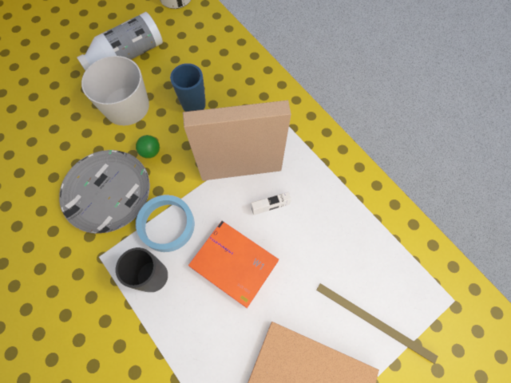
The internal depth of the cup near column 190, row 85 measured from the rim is 3.3 in.
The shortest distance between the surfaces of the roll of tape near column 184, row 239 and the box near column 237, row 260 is 1.2 in.
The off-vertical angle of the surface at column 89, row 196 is 90°.
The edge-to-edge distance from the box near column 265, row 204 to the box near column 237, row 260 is 1.7 in.
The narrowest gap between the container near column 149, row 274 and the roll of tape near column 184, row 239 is 0.6 in.
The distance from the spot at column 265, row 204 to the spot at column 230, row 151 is 4.4 in.
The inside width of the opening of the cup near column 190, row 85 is 1.9 in.
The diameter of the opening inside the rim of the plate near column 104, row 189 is 6.1 in.
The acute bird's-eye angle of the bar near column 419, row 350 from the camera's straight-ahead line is 58°.
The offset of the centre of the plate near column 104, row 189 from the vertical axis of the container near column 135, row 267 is 7.0 in.
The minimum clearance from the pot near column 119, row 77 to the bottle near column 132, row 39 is 1.3 in.
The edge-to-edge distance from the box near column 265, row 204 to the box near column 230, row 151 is 2.1 in.
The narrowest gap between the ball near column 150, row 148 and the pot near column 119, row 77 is 1.9 in.
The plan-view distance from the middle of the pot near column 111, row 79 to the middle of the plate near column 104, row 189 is 7.2 in.
